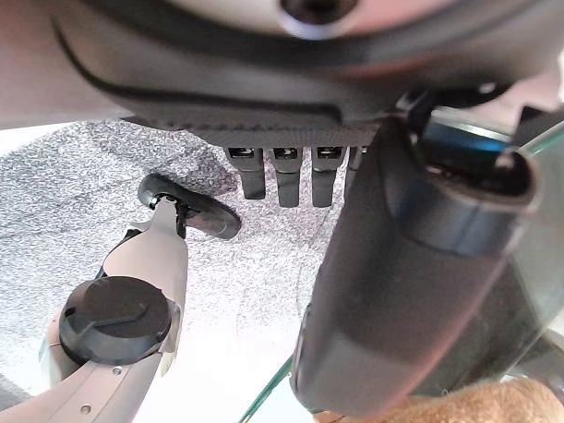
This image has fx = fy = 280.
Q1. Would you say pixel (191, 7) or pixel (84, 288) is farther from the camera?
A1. pixel (84, 288)

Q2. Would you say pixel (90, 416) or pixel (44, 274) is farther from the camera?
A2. pixel (44, 274)

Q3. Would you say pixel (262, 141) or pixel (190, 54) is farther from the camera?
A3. pixel (262, 141)

